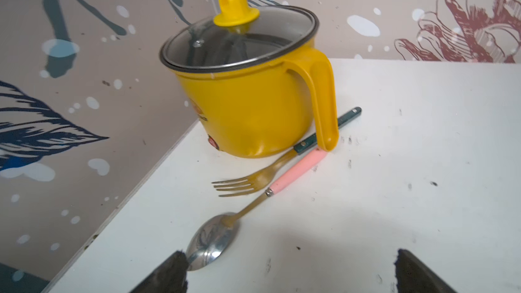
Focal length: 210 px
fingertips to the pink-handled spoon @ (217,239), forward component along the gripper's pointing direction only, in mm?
about 77 mm
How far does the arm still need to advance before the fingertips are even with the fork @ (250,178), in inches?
about 5.5 in
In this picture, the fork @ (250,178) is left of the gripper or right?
left
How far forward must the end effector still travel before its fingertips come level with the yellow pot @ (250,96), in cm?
about 12.9 cm
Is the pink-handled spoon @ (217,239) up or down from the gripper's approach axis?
down
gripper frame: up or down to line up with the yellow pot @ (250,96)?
up
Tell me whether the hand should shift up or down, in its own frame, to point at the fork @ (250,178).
down
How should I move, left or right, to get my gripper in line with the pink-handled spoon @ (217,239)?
left
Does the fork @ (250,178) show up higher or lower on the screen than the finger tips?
higher
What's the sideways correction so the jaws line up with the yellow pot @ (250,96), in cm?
left by 3.6 cm
